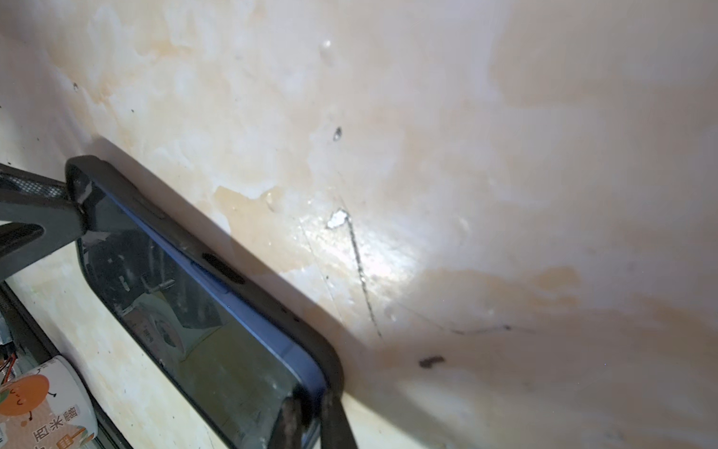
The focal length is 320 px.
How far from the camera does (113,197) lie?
11.6 centimetres

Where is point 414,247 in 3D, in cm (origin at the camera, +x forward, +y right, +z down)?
(8.0, 1.3, 0.5)

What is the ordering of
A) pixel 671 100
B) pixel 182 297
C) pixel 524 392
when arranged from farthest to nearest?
1. pixel 182 297
2. pixel 524 392
3. pixel 671 100

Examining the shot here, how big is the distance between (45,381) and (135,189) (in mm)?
214

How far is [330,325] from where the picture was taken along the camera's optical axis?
0.097 metres

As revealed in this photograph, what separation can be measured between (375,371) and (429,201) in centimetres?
5.0

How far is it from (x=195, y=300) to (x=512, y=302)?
0.321ft

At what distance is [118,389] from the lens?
0.194 metres

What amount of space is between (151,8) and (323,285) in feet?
0.333

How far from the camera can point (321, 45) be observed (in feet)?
0.251

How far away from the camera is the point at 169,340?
0.124 meters

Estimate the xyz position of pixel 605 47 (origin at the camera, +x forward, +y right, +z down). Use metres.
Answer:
(0.058, 0.038, -0.026)

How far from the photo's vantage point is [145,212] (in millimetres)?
114

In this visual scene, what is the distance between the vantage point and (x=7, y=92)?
16.2 centimetres

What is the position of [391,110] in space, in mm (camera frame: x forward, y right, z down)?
(74, 7, -24)

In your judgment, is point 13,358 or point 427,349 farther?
point 13,358

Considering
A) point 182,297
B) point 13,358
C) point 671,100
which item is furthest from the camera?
point 13,358

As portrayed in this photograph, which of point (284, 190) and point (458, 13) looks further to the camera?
point (284, 190)

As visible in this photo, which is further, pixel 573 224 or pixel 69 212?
pixel 69 212

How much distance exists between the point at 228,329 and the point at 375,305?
0.052m

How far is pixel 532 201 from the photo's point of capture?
0.067 metres

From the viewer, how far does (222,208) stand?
0.105 metres

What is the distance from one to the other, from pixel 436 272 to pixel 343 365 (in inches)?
1.69
